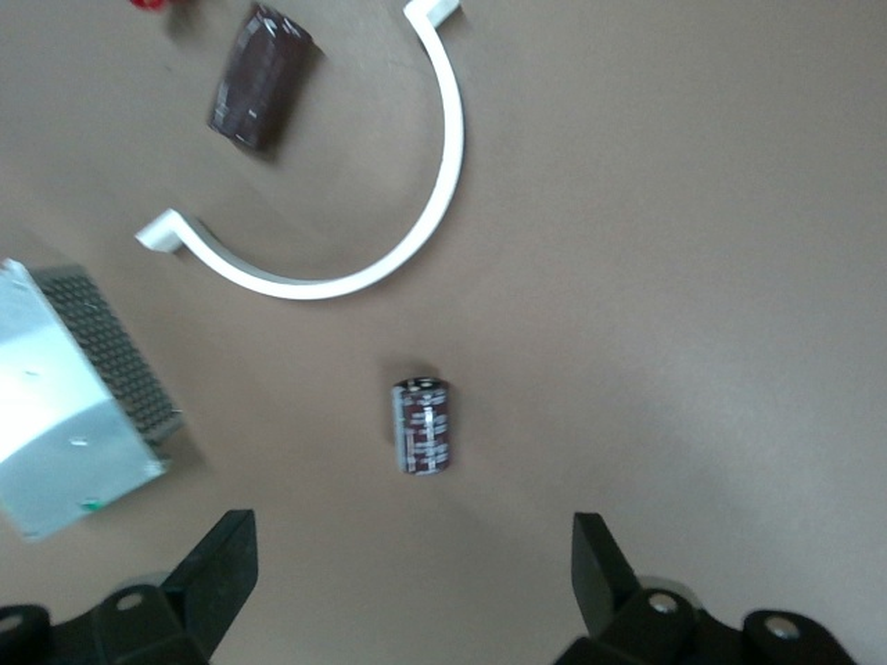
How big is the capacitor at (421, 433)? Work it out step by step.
Real size ≈ 5.2 cm
Edge pixels: (420, 377), (422, 474)
Size in the image = √((422 − 420)² + (474 − 377)²) = 97 px
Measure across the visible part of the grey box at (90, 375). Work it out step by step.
Real size ≈ 12.9 cm
Edge pixels: (90, 280), (90, 511)
Size in the image = 511 − 280 = 231 px
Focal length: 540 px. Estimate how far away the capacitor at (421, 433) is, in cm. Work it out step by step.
Depth = focal length × real size / size in the image = 540 × 5.2 / 97 = 28.9 cm
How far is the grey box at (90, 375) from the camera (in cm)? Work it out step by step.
Depth = focal length × real size / size in the image = 540 × 12.9 / 231 = 30.2 cm
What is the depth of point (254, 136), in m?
0.262
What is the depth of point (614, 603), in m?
0.113
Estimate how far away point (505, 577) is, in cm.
32.8
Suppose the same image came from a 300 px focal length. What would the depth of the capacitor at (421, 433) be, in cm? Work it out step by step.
Depth = focal length × real size / size in the image = 300 × 5.2 / 97 = 16.1 cm
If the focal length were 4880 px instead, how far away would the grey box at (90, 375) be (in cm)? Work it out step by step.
Depth = focal length × real size / size in the image = 4880 × 12.9 / 231 = 272.5 cm
